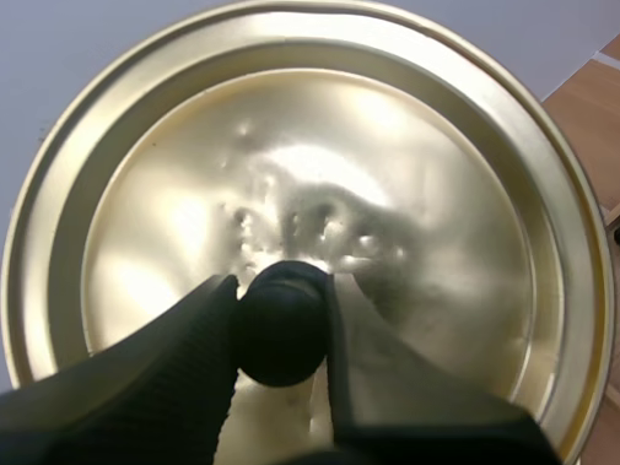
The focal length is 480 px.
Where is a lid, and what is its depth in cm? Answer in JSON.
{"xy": [337, 134], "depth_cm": 14.5}
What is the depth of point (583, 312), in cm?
12.8
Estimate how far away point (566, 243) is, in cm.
12.9
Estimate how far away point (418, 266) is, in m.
0.142
